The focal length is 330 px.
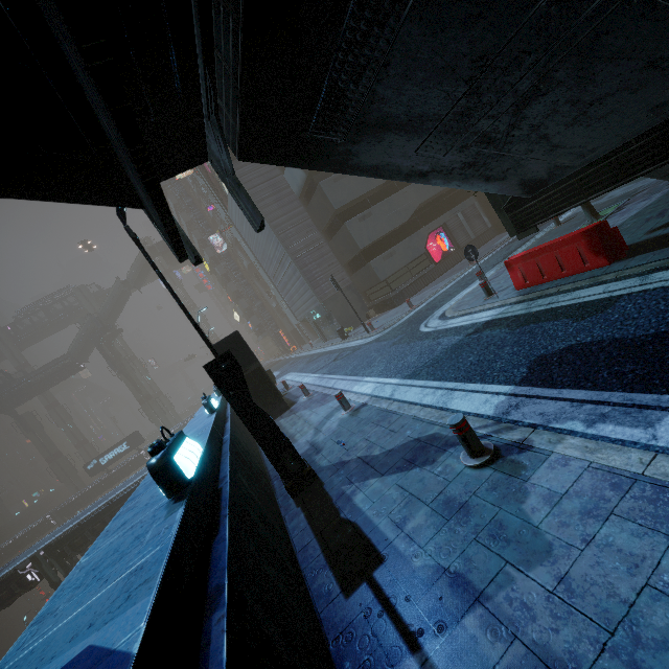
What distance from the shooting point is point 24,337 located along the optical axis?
6456 cm

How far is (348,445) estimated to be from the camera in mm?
7062

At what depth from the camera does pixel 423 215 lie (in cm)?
2517

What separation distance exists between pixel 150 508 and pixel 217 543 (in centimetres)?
117

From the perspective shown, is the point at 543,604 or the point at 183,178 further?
the point at 183,178

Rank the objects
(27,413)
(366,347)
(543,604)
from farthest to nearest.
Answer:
(27,413) > (366,347) > (543,604)

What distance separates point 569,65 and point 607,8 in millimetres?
610

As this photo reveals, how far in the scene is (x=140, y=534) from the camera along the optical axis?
2688 mm

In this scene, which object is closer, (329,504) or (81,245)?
(329,504)

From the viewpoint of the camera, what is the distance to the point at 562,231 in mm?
13078

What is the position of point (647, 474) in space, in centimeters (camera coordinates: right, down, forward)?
(266, 119, 285)

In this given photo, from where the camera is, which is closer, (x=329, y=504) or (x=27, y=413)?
(x=329, y=504)

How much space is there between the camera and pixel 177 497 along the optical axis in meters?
3.08

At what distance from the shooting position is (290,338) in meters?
50.6

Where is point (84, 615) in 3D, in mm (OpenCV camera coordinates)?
(-1429, 1602, 1909)

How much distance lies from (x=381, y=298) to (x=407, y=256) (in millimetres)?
3327

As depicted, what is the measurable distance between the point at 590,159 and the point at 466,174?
2.01 meters

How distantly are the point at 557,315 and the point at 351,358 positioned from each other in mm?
9952

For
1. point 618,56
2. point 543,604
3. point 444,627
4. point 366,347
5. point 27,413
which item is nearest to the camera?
point 543,604

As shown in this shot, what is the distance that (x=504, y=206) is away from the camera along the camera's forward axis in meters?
7.55

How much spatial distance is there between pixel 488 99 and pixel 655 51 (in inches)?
66.2

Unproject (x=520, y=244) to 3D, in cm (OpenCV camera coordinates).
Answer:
(915, -446, 1650)

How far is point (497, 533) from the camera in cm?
321
